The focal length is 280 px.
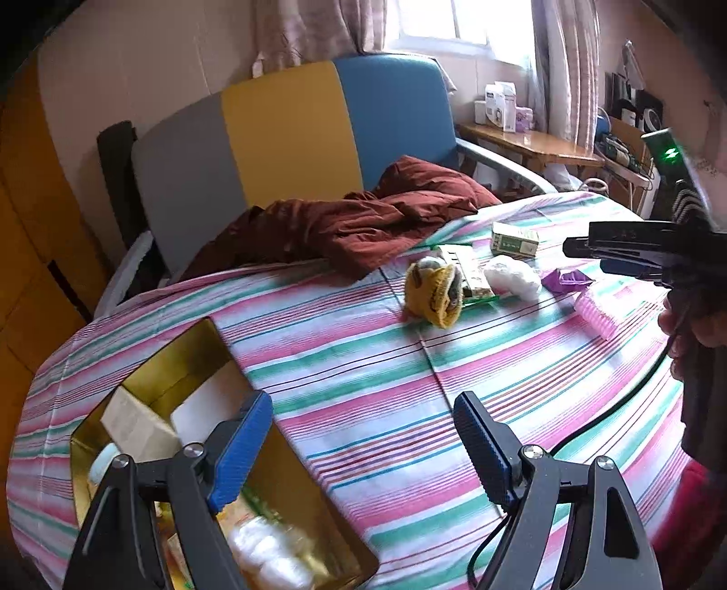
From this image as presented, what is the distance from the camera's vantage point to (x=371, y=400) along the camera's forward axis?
23.5 cm

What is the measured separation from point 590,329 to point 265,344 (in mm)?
382

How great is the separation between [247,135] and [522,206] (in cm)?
76.9

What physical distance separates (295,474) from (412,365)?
5.62 inches

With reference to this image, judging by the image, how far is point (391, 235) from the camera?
381mm

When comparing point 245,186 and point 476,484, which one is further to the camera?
point 245,186

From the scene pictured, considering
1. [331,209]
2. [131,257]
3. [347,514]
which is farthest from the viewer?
[131,257]

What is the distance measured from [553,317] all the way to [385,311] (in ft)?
0.66

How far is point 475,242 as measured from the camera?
380mm

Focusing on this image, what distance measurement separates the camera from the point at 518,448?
2.90 inches

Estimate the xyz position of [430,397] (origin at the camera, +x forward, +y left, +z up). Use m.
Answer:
(0.229, -0.059, -0.069)

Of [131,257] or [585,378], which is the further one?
[131,257]

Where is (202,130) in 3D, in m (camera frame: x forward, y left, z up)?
(0.618, 0.496, 0.586)

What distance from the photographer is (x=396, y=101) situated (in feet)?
2.29

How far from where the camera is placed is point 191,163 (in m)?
0.66

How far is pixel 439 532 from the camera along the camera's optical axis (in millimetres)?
150

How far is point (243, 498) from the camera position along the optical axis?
6.65 inches

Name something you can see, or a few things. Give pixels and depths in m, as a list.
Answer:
- striped bench [386, 386]: 0.242 m
- gold tin [150, 386]: 0.246 m
